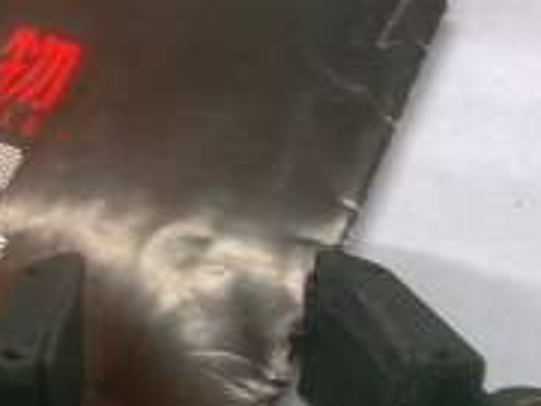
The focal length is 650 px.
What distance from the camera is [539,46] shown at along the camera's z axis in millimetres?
134

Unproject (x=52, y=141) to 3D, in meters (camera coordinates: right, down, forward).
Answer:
(-0.045, -0.013, 0.131)

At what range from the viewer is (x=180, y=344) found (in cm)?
11.2

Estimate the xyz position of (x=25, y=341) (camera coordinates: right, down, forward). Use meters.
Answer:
(-0.027, 0.016, 0.069)

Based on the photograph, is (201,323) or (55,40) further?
(55,40)

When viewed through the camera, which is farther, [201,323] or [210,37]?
[210,37]

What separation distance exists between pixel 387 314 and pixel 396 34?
72 millimetres

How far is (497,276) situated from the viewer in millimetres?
116

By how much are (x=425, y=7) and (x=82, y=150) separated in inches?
2.85

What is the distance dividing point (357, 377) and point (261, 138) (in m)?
0.060

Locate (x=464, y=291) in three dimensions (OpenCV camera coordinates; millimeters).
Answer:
(31, 15, 115)

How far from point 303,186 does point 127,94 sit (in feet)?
0.137

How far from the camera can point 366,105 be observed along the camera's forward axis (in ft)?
0.424

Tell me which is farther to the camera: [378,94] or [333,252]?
[378,94]

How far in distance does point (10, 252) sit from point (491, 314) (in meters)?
0.087

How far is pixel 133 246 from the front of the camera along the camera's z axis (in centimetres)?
12.0

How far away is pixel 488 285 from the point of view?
0.378ft

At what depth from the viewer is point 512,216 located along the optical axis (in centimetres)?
12.0

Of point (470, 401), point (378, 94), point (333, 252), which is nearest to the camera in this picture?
point (470, 401)

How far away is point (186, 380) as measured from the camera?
109 mm

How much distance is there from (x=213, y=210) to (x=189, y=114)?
0.021 metres

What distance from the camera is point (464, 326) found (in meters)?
0.112

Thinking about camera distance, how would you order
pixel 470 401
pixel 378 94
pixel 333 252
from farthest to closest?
pixel 378 94
pixel 333 252
pixel 470 401
